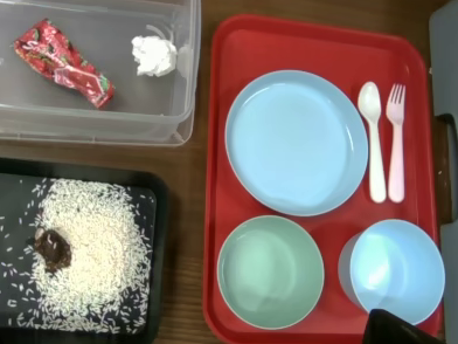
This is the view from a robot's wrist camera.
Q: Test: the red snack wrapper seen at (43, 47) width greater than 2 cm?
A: yep
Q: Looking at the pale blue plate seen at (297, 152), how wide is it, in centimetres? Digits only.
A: 18.3
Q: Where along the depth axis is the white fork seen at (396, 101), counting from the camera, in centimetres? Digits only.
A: 50.5
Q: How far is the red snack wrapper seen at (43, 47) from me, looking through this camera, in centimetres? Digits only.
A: 44.6
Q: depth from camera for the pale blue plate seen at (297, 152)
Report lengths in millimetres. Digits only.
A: 477
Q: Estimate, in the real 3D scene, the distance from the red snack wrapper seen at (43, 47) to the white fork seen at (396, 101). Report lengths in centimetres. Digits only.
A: 45.8
